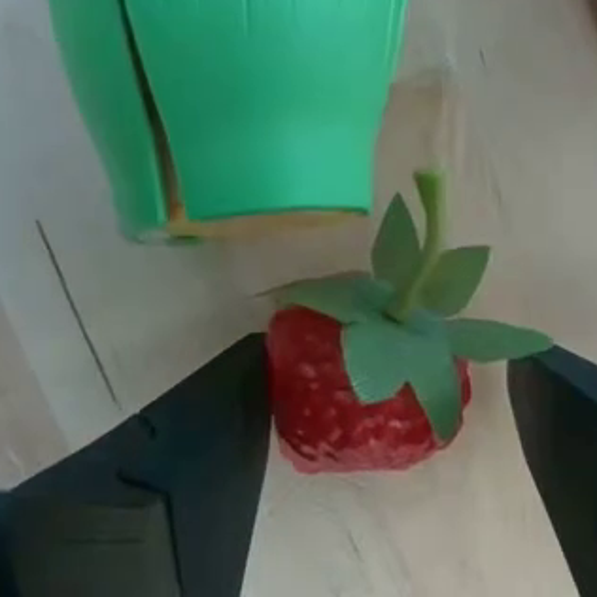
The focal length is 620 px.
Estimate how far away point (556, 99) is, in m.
0.111
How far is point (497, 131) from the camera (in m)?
0.111
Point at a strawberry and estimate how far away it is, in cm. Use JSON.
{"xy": [371, 358], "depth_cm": 9.1}
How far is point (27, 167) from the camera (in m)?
0.105
